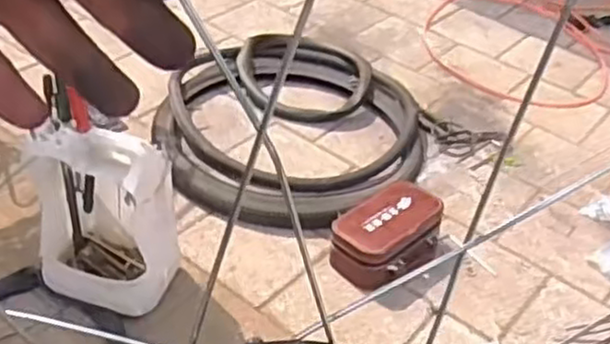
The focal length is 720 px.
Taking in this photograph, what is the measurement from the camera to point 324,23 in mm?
2194

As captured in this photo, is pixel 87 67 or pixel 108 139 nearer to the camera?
pixel 87 67

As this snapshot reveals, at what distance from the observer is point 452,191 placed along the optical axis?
1651 millimetres

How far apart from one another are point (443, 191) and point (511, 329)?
0.39 m

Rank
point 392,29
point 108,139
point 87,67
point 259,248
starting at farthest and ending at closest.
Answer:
point 392,29
point 259,248
point 108,139
point 87,67

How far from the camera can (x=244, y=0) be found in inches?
87.46

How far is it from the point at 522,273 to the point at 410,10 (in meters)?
1.13

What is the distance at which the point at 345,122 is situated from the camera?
1.79 m

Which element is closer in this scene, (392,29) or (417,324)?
(417,324)

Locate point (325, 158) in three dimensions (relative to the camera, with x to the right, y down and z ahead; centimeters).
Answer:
(4.9, -3.2, 170.2)

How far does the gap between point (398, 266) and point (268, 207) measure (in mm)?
305

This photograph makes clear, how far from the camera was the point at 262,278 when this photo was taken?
1384mm

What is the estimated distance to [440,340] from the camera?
53.30 inches

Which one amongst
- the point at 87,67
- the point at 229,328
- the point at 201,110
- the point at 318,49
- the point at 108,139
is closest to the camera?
the point at 87,67

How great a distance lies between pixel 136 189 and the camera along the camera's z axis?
115.9cm

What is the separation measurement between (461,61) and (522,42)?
18.1 cm

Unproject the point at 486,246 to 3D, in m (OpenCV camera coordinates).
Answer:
(0.374, 0.154, 1.494)

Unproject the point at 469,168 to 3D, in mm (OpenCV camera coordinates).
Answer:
(385, -9, 1702)

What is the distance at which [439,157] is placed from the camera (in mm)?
1720

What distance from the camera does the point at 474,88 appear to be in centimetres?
194.8

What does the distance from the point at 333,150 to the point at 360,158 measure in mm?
71

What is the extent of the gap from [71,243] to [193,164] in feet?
1.13

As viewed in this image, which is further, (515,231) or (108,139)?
(515,231)
